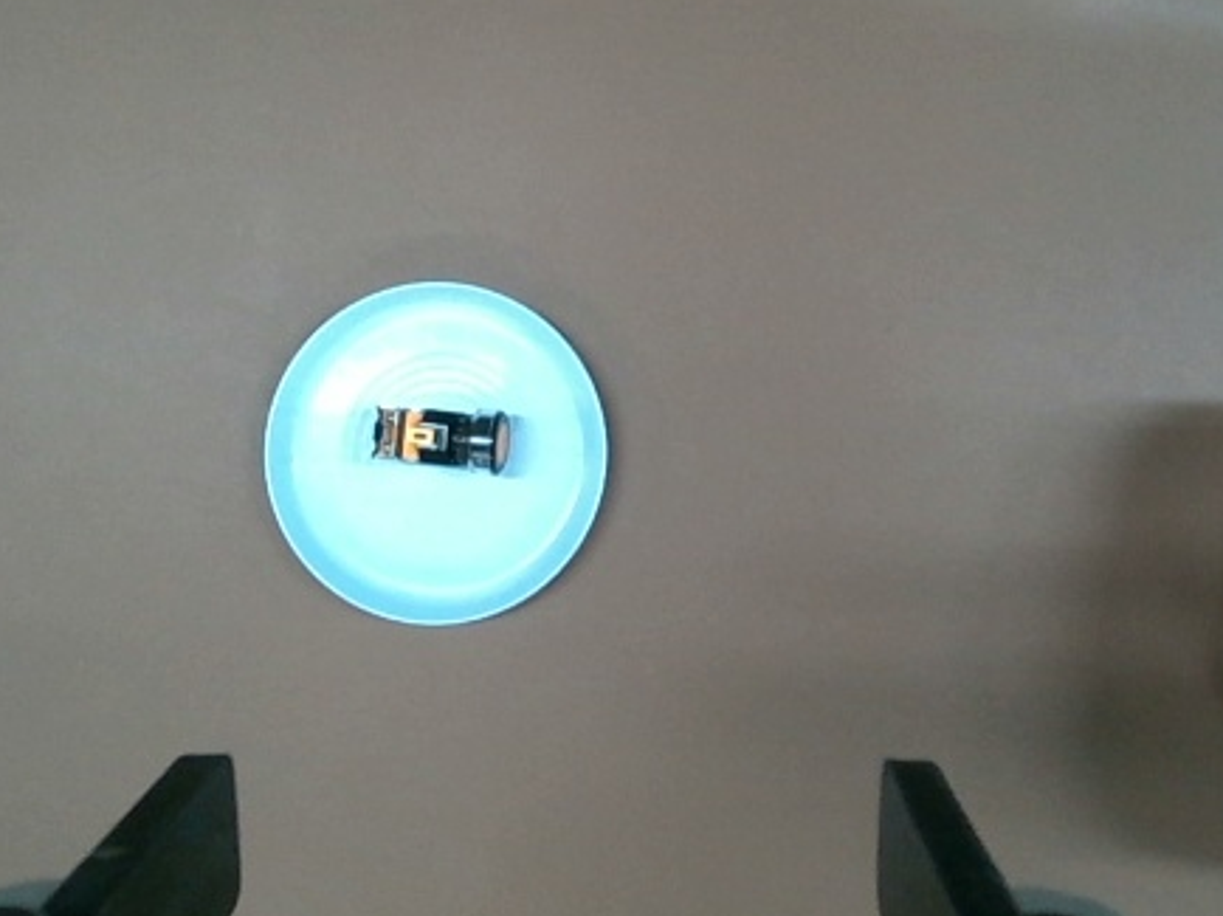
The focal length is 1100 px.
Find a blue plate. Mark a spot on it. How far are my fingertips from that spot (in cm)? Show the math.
Where the fingertips would meet: at (557, 819), depth ~ 16.4 cm
Blue plate: at (350, 522), depth ~ 60.2 cm
Forward = object depth - fingertip depth = 60.2 - 16.4 = 43.8 cm
Right of the fingertips ~ -14.1 cm
Down from the fingertips ~ 0.2 cm
Total distance = sqrt(forward**2 + right**2 + down**2) = sqrt(43.8**2 + (-14.1)**2 + 0.2**2) = 46.0 cm
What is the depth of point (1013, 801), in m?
0.600
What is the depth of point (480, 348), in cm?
60.4
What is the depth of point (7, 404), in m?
0.610
